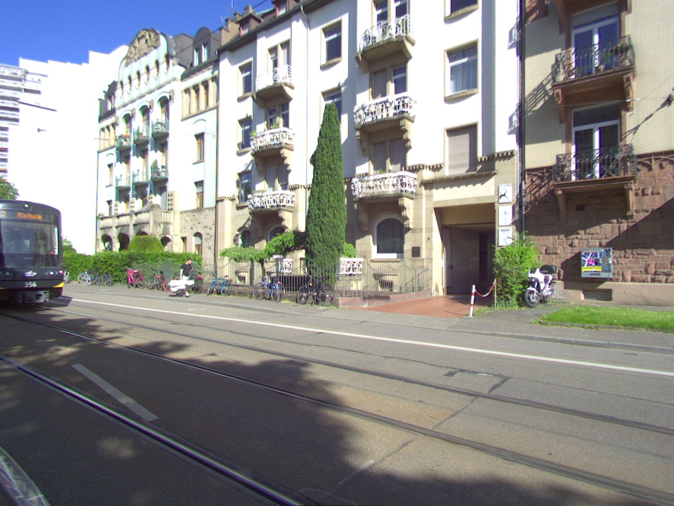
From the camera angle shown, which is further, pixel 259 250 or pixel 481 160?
pixel 259 250

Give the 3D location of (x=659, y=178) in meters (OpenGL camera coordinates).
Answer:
(10.67, 2.40, -13.97)

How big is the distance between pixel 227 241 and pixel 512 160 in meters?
18.7

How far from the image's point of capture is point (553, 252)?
1590cm

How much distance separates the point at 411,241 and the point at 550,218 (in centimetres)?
574

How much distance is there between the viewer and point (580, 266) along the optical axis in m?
15.3

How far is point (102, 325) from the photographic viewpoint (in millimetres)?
10003

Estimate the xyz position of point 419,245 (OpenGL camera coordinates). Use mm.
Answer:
(3717, 326, -18994)

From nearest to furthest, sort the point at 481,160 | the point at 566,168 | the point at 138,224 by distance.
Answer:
the point at 566,168
the point at 481,160
the point at 138,224

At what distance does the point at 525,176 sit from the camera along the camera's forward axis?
16600 millimetres

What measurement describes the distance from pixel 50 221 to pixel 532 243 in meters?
16.1

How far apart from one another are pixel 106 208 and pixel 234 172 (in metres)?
19.7

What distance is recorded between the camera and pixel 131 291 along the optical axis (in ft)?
75.4

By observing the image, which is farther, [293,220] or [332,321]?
[293,220]

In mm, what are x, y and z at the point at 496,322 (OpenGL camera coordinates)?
(4206, -1779, -11110)

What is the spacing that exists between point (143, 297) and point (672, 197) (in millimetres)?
20567

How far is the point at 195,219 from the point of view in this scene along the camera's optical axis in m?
30.7

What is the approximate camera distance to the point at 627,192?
14.1 metres

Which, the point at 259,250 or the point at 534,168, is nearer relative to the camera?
the point at 534,168

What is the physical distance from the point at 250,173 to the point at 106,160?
21.6 m

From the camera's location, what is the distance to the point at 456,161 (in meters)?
18.6

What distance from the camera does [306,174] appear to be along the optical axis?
24.1 m

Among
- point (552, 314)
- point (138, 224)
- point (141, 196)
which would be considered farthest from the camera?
point (141, 196)
